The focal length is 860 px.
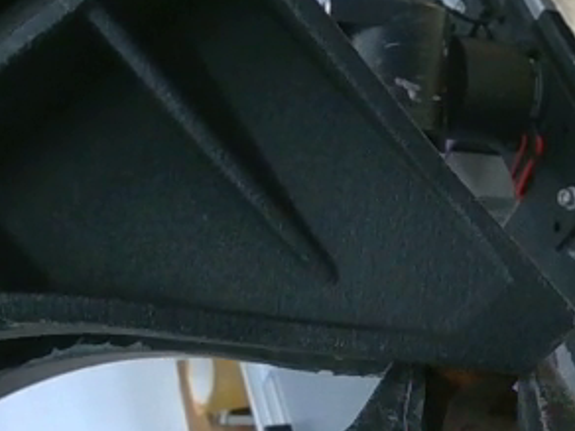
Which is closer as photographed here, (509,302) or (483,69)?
(509,302)

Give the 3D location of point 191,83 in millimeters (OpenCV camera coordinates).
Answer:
(-13, -19, 132)

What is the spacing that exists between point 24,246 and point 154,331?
2.2 centimetres

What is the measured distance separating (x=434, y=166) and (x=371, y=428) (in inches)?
1.67

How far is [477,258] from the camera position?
12.4 centimetres

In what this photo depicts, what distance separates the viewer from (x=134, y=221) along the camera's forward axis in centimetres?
13.0

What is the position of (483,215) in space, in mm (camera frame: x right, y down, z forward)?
(29, 0, 126)

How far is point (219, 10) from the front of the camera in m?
0.133

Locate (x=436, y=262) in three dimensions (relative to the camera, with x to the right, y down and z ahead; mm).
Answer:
(22, 7, 125)

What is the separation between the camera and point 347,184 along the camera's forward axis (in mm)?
128

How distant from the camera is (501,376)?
0.408ft

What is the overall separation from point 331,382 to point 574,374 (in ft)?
1.074

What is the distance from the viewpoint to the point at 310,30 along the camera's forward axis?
12.7 centimetres

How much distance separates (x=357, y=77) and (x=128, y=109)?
0.108 ft

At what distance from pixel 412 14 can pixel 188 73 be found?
336mm

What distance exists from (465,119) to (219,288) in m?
0.385

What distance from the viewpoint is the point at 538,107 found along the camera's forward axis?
0.505 meters

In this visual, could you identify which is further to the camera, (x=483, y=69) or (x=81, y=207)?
(x=483, y=69)

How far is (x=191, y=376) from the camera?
2961mm

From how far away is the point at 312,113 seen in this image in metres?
0.130
